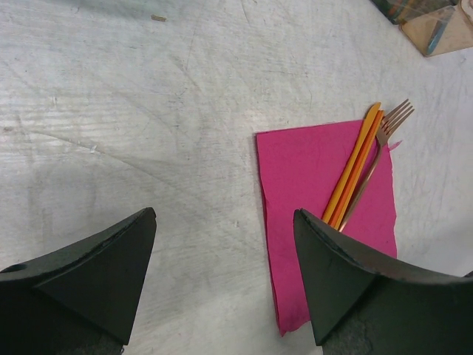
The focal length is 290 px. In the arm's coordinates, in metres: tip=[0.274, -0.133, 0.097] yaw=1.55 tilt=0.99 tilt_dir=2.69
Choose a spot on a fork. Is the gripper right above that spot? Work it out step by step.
Fork: pixel (393, 120)
Going straight down, the gripper lands at: (171, 200)
Offset right in the picture ≈ 0.281 m
Offset up in the picture ≈ 0.088 m
Picture right, in the arm's axes = (cos(yaw), sin(yaw)) = (cos(1.55), sin(1.55)) = (0.021, 1.000)
Picture up, in the arm's axes = (-sin(yaw), cos(yaw)) = (-1.000, 0.021)
Move = offset right × picture right + offset up × picture up = 0.281 × (0.021, 1.000) + 0.088 × (-1.000, 0.021) = (-0.082, 0.283) m
Goal = tip + move = (0.274, -0.133) + (-0.082, 0.283) = (0.192, 0.150) m
Length of the move = √((-0.082)² + 0.283²) = 0.295 m
Lined up (within 0.02 m)? 0.295 ≥ 0.02, so no
